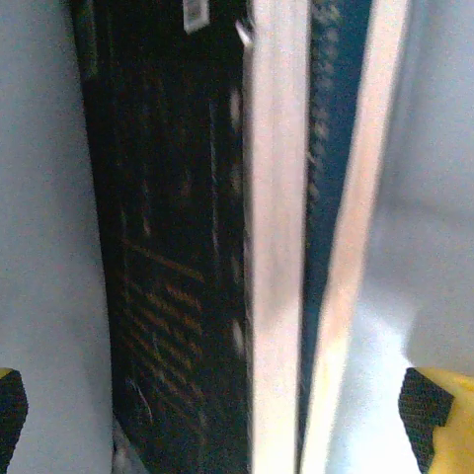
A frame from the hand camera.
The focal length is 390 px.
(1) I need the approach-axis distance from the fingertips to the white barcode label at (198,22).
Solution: 0.8 inches
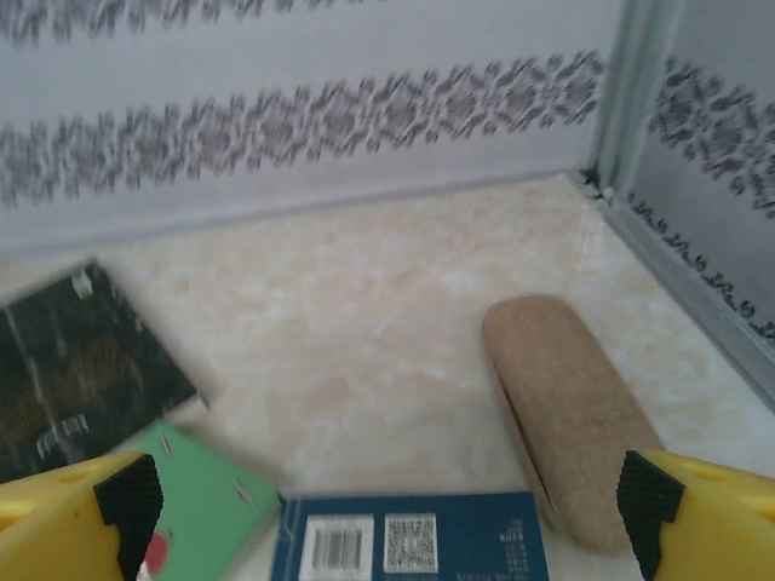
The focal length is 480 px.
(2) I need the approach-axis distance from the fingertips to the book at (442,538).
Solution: 3.3 inches
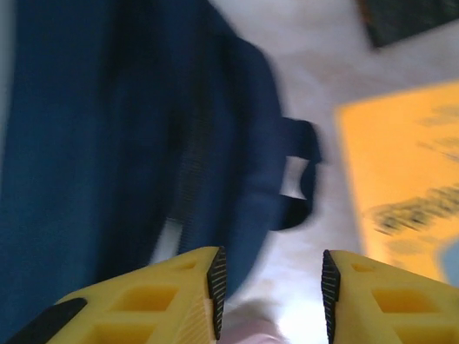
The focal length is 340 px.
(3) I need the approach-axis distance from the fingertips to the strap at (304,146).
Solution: 4.8 inches
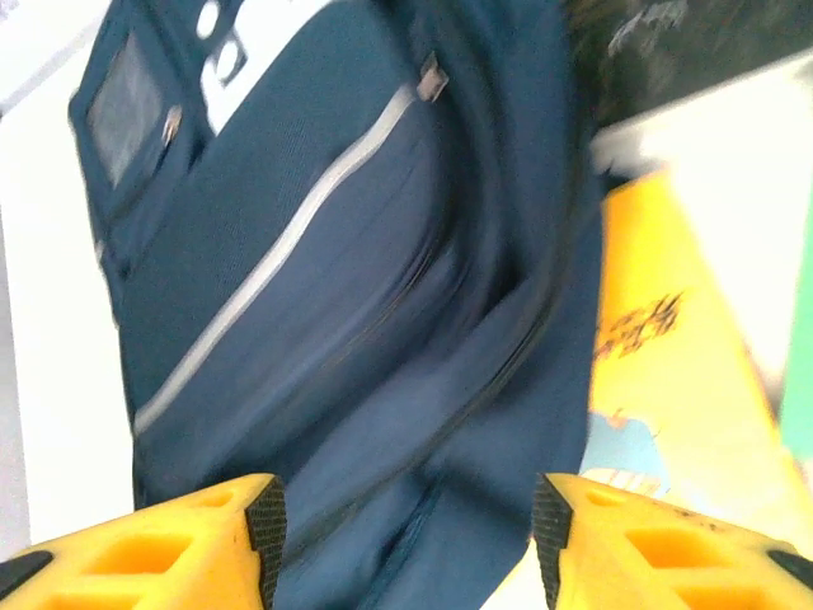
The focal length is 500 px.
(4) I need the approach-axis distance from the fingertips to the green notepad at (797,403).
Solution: 3.5 inches
